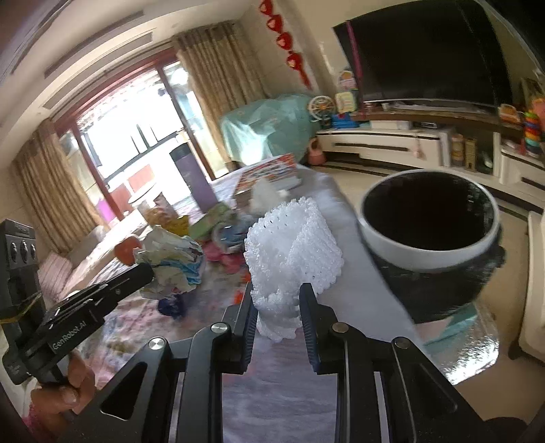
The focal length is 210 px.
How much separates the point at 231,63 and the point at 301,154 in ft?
5.202

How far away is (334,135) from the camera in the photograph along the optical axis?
1535mm

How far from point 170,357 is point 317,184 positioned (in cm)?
37.9

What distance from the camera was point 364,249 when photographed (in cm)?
21.4

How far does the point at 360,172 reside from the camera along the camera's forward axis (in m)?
1.440

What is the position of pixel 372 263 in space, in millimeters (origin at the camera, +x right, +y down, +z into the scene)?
(99, 30, 199)

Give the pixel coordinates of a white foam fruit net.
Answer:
(292, 248)

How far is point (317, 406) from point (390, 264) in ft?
0.492

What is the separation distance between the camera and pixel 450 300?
0.145 meters

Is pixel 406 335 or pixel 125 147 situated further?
pixel 125 147

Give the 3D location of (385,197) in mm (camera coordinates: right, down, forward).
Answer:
(163, -55, 280)

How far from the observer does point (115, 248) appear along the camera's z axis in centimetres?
43.9

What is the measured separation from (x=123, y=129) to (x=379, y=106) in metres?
3.527

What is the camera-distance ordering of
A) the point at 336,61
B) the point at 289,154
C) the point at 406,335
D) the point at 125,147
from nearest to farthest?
the point at 406,335 → the point at 289,154 → the point at 336,61 → the point at 125,147

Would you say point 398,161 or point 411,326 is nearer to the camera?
point 411,326

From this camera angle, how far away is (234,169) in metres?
2.368

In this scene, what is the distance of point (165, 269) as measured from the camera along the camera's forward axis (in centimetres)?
20.4

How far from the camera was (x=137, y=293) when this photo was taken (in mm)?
339
